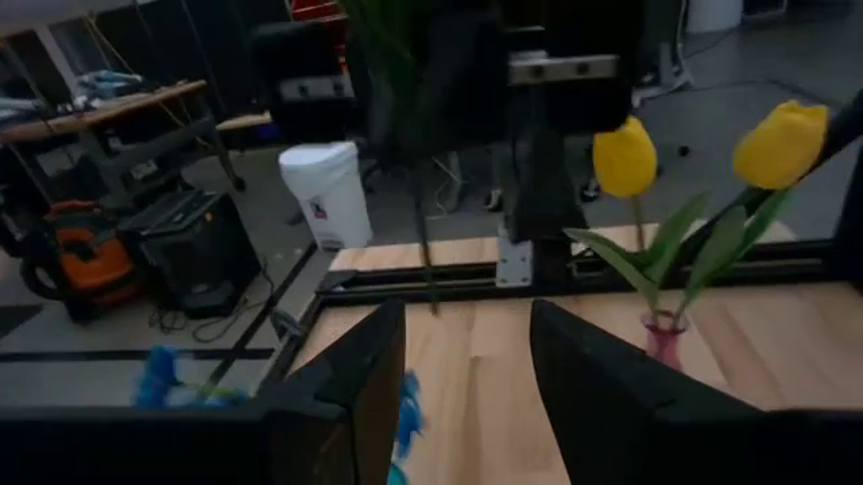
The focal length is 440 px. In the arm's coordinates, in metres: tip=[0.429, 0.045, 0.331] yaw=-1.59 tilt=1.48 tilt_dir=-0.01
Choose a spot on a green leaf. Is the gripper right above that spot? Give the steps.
Green leaf: pixel (612, 253)
Where the gripper would land: below the image
Error right in the image ≈ 0.101 m
Error up in the image ≈ 0.182 m
Image right, in the arm's axes = (cos(yaw), sin(yaw)) = (cos(-1.59), sin(-1.59)) = (-0.019, -1.000)
Image up, in the arm's axes = (-sin(yaw), cos(yaw)) = (1.000, -0.019)
Move = error right · image right + error up · image up = 0.101 · (-0.019, -1.000) + 0.182 · (1.000, -0.019) = (0.180, -0.104) m
Goal = tip + move = (0.429, 0.045) + (0.180, -0.104) = (0.609, -0.059) m
Length of the move = √(0.180² + (-0.104)²) = 0.208 m
Lined up (within 0.02 m)? 0.208 ≥ 0.02, so no
